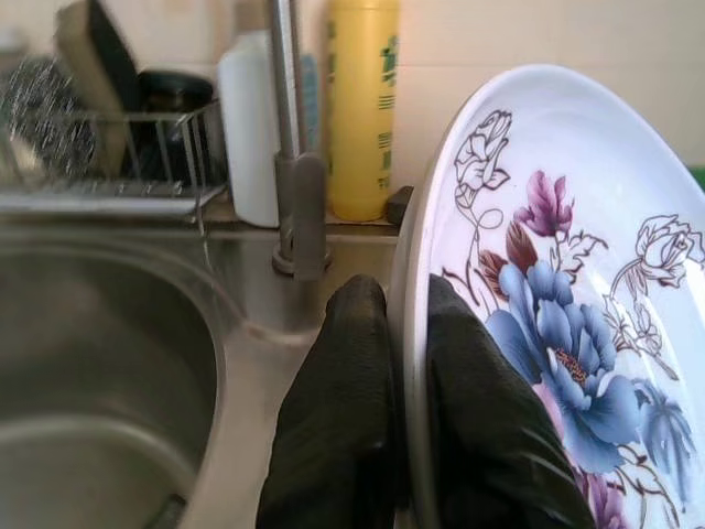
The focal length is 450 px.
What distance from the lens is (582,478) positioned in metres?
0.13

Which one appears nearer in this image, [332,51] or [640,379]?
[640,379]

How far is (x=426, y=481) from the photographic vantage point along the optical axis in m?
0.07

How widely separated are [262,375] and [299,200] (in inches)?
4.15

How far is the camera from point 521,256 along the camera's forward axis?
0.15 meters

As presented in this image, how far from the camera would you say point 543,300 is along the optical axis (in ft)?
0.51

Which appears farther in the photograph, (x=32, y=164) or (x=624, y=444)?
(x=32, y=164)

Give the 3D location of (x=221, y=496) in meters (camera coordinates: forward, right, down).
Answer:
(0.148, -0.044, 0.079)

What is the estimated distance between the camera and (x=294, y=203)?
26.3cm

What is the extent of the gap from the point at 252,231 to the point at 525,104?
24.4 cm

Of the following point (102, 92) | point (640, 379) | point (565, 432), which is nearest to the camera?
point (565, 432)

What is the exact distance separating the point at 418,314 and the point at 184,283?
0.777 ft

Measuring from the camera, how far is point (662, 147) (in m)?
0.16

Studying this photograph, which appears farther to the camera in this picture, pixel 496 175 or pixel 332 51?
pixel 332 51

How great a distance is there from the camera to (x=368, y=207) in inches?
14.29

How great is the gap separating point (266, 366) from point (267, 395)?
0.02 metres

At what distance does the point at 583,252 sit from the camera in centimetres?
17.4

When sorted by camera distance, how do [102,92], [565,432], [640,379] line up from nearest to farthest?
[565,432] < [640,379] < [102,92]

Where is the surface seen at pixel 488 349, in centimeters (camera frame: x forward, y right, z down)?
(6.7, 2.0, 1.4)

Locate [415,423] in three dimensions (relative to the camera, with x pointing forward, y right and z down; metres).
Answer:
(0.067, 0.009, 0.025)

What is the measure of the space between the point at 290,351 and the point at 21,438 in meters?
0.29

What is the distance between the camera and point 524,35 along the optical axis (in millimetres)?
341
